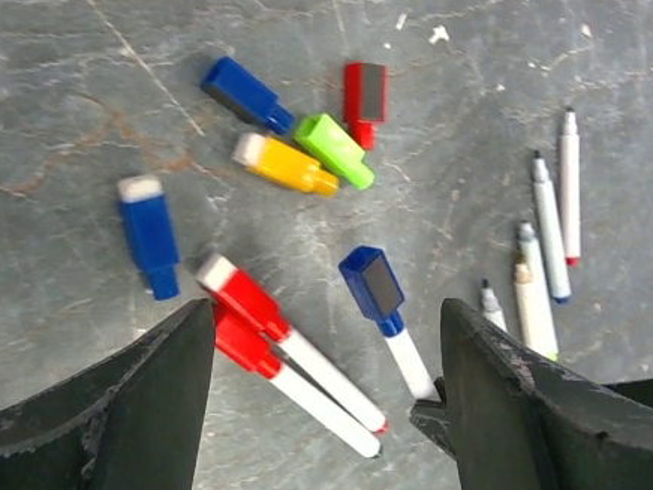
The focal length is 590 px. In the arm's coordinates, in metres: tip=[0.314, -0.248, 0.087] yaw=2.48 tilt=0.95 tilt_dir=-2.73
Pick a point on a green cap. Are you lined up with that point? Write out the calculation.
Green cap: at (319, 132)
Where the gripper would land if it went straight down: (223, 280)
Gap right in the image ≈ 0.038 m
Gap up in the image ≈ 0.052 m
Image right, in the arm's axes = (cos(yaw), sin(yaw)) = (cos(2.48), sin(2.48)) = (-0.789, 0.614)
Image up, in the arm's axes = (-sin(yaw), cos(yaw)) = (-0.614, -0.789)
Move = gap right × image right + gap up × image up = 0.038 × (-0.789, 0.614) + 0.052 × (-0.614, -0.789) = (-0.062, -0.018) m
Target = tip + move = (0.314, -0.248) + (-0.062, -0.018) = (0.252, -0.266) m
Length of the move = √((-0.062)² + (-0.018)²) = 0.065 m
Lined up (within 0.02 m)? 0.065 ≥ 0.02, so no
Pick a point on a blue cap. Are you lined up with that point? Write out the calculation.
Blue cap: at (229, 83)
Where the gripper would land if it went straight down: (223, 280)
Gap right in the image ≈ 0.003 m
Gap up in the image ≈ 0.067 m
Image right, in the arm's axes = (cos(yaw), sin(yaw)) = (cos(2.48), sin(2.48)) = (-0.789, 0.614)
Image up, in the arm's axes = (-sin(yaw), cos(yaw)) = (-0.614, -0.789)
Move = gap right × image right + gap up × image up = 0.003 × (-0.789, 0.614) + 0.067 × (-0.614, -0.789) = (-0.044, -0.051) m
Target = tip + move = (0.314, -0.248) + (-0.044, -0.051) = (0.270, -0.299) m
Length of the move = √((-0.044)² + (-0.051)²) = 0.067 m
Lined up (within 0.02 m)? 0.067 ≥ 0.02, so no
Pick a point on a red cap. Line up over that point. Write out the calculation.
Red cap: at (240, 342)
Where the gripper would land if it went straight down: (223, 280)
Gap right in the image ≈ 0.006 m
Gap up in the image ≈ -0.022 m
Image right, in the arm's axes = (cos(yaw), sin(yaw)) = (cos(2.48), sin(2.48)) = (-0.789, 0.614)
Image up, in the arm's axes = (-sin(yaw), cos(yaw)) = (-0.614, -0.789)
Move = gap right × image right + gap up × image up = 0.006 × (-0.789, 0.614) + (-0.022) × (-0.614, -0.789) = (0.009, 0.021) m
Target = tip + move = (0.314, -0.248) + (0.009, 0.021) = (0.323, -0.227) m
Length of the move = √(0.009² + 0.021²) = 0.023 m
Lined up before the move (within 0.02 m)? 0.023 ≥ 0.02, so no
